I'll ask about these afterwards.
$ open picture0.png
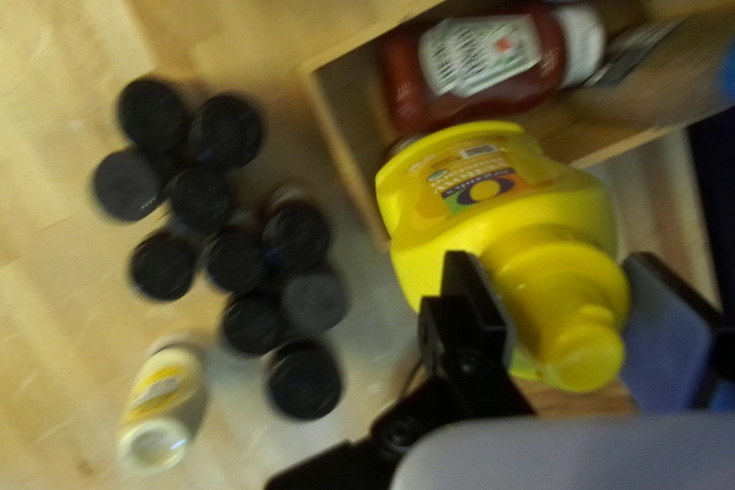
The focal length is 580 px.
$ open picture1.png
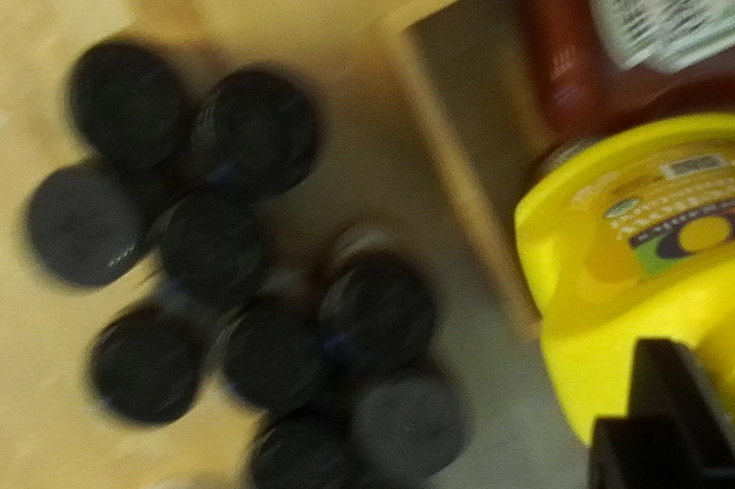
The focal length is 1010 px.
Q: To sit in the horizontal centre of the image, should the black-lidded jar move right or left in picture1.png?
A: Right.
